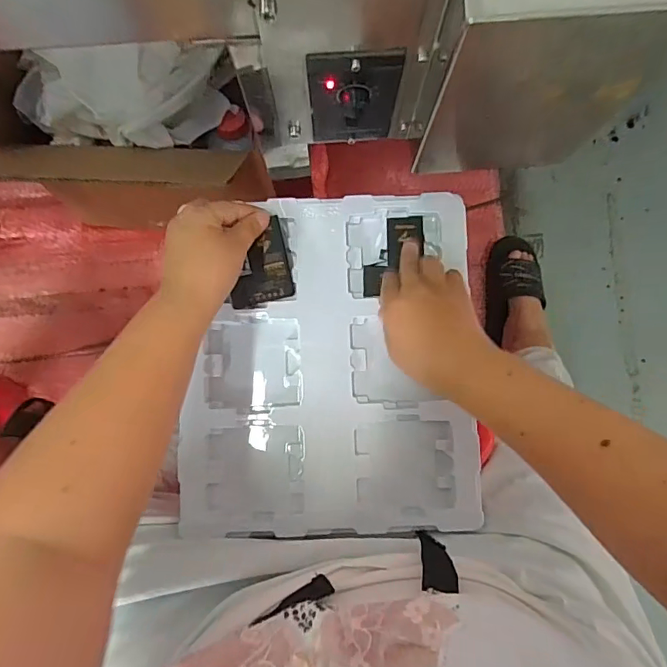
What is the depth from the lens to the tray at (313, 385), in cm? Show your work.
Opposite edges: (330, 199), (330, 535)
True size across the line of sight ≈ 31.8 cm
Apparent size = 535 − 199 = 336 px
Focal length ≈ 480 px
Distance = focal length × true size ÷ apparent size = 480 × 31.8 ÷ 336 = 45.4 cm
